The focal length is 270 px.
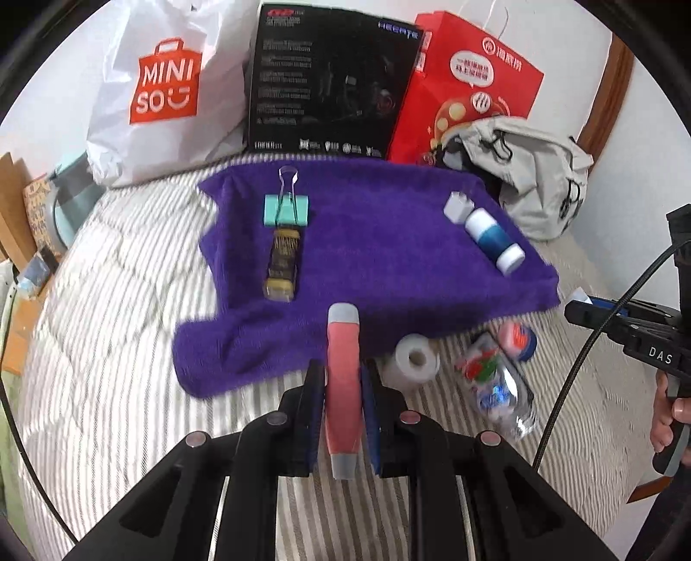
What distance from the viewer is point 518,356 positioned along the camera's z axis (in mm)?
191

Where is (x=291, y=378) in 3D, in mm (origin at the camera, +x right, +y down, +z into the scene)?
(-32, 51, 163)

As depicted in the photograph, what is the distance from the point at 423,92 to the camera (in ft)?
0.88

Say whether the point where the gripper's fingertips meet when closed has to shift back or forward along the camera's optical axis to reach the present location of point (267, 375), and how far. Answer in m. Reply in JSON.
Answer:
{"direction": "forward", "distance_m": 0.027}

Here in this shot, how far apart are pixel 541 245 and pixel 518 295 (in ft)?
0.77

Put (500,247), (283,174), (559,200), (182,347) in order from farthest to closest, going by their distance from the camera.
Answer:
(559,200), (500,247), (283,174), (182,347)

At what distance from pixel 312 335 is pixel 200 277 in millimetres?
117

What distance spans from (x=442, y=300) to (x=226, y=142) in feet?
1.08

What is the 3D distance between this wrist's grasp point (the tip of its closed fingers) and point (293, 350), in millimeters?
35

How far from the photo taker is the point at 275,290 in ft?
0.61

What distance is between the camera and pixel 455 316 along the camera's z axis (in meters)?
0.18

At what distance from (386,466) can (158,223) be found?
11.47 inches

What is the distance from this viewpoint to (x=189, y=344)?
0.12 metres

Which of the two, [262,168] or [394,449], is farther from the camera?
[262,168]

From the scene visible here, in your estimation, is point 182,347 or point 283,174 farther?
point 283,174

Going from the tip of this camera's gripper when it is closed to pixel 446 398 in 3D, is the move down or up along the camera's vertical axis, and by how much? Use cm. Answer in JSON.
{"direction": "down", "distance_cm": 3.7}

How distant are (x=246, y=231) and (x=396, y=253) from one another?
0.449ft

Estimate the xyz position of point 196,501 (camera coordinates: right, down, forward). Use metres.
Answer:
(-0.037, 0.051, 0.045)

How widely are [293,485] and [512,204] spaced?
439 mm

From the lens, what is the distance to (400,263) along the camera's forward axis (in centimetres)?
23.5

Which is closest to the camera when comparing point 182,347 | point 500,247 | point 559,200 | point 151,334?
point 182,347

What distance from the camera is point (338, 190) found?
28.5 cm

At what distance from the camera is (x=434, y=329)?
0.603 ft

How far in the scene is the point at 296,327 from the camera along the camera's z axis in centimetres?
14.4

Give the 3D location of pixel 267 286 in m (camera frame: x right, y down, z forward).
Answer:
(-0.052, -0.009, 0.184)

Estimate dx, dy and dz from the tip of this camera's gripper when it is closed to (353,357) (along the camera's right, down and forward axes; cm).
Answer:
(0.6, -0.8, -1.1)
